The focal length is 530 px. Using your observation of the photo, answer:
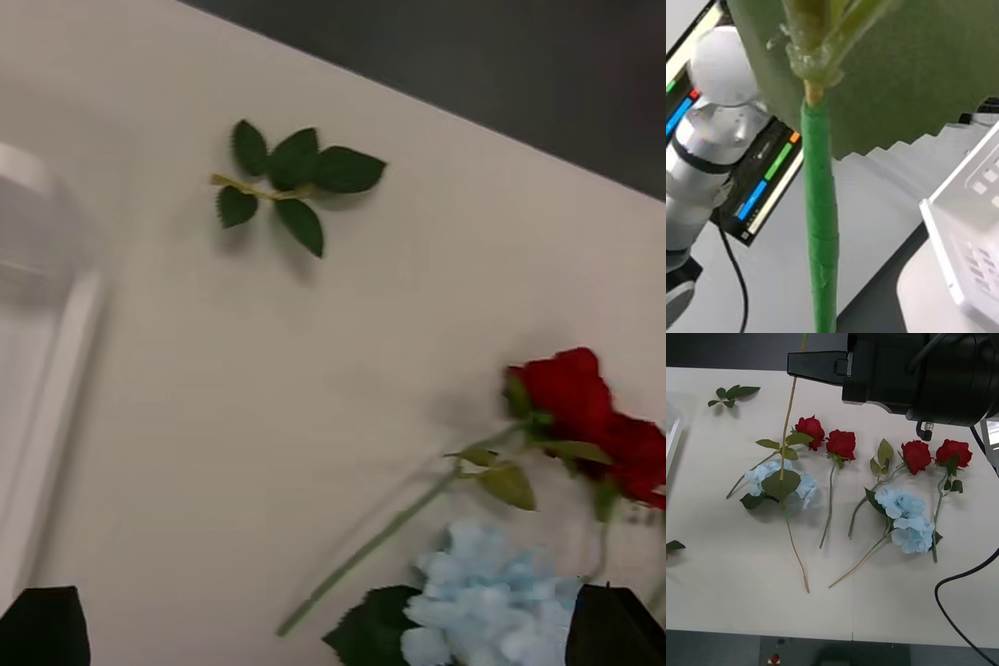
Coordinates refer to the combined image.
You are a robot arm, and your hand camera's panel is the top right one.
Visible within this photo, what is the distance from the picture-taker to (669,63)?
5.842ft

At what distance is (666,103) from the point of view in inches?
70.80

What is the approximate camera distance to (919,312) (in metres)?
0.897

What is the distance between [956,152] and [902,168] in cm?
26.5

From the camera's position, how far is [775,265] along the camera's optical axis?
8.702 ft

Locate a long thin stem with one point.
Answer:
[817,244]

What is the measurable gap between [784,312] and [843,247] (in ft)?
1.611

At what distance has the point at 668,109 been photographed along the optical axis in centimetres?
180.3

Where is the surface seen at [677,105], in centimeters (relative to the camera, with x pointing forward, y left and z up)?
(180.7, 54.4, 21.4)

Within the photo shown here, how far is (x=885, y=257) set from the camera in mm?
2678

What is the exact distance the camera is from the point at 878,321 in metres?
2.489

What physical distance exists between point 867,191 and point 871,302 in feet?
1.841

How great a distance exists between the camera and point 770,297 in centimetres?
273.6

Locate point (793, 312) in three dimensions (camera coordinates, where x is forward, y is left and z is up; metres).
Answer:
(2.789, 0.205, -0.748)

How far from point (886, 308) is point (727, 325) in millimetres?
847

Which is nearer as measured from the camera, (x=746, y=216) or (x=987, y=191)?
(x=987, y=191)

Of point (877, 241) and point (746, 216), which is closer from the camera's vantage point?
point (746, 216)
